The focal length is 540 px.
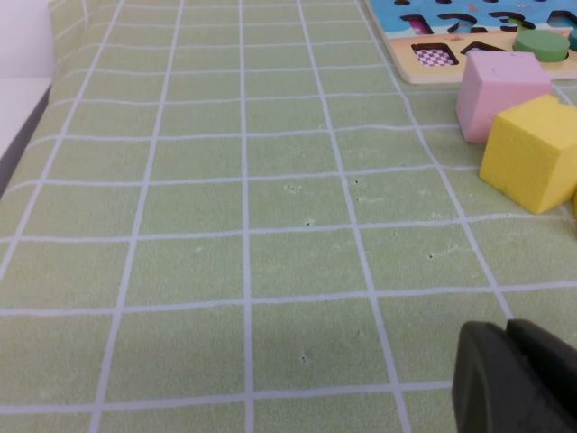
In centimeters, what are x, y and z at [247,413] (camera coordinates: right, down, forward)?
(-1.5, 8.0, 23.1)

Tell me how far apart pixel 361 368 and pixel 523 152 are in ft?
0.559

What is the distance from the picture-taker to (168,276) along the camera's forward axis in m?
0.287

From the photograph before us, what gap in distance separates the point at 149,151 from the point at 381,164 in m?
0.159

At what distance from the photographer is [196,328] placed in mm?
262

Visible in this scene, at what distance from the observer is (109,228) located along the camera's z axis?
31.2cm

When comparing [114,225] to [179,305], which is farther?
[114,225]

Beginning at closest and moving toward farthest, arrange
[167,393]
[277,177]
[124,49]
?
[167,393]
[277,177]
[124,49]

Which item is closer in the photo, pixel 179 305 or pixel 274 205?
pixel 179 305

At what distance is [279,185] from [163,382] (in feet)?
0.513

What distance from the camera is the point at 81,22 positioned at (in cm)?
56.6

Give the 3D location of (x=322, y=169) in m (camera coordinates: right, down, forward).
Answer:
(0.027, -0.037, 0.369)

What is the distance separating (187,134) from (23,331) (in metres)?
0.188

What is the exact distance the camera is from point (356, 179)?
1.189ft

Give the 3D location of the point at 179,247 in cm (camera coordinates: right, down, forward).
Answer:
(-5.7, 1.3, 30.4)

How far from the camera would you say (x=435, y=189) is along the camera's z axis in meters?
0.356

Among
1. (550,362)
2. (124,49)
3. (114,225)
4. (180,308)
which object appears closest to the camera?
(550,362)

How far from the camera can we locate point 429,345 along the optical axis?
0.262m

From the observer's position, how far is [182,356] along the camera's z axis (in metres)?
0.249

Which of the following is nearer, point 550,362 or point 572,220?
point 550,362

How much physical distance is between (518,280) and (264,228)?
0.143 meters

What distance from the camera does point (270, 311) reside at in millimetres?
273

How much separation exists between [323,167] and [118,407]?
0.676ft
